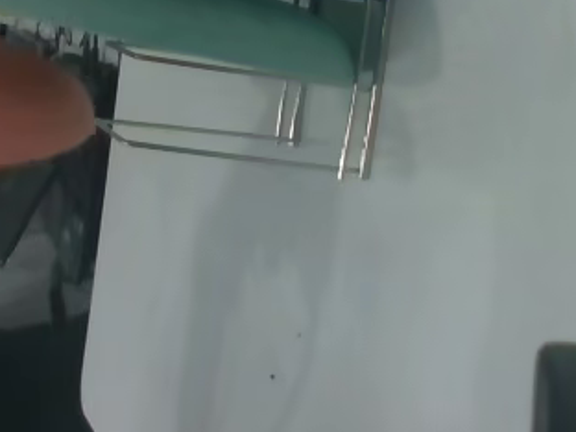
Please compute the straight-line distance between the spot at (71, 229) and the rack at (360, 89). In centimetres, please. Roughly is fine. Around 105cm.
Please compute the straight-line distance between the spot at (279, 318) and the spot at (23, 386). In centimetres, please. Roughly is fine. Around 194cm.
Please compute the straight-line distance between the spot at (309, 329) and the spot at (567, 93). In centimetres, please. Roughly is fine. Around 21cm.
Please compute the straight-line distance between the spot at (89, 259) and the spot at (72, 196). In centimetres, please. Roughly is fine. Around 9cm.
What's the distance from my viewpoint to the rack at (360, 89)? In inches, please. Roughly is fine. Around 19in.
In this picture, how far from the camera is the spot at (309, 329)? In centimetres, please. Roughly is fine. Around 52cm.
